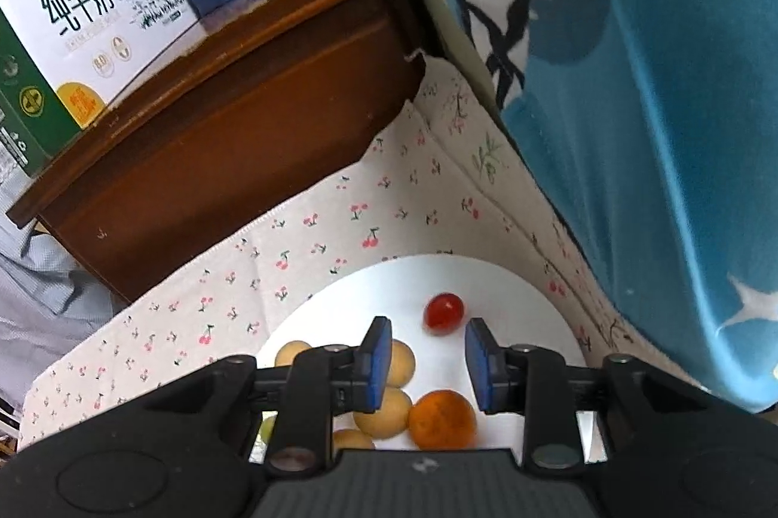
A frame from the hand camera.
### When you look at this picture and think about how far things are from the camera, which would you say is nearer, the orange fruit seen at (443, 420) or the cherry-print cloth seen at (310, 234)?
orange fruit

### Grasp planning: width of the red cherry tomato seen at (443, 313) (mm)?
23

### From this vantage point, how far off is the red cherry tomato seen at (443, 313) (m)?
0.231

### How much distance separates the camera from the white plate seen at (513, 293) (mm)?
225

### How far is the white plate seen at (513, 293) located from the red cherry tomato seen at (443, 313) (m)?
0.038

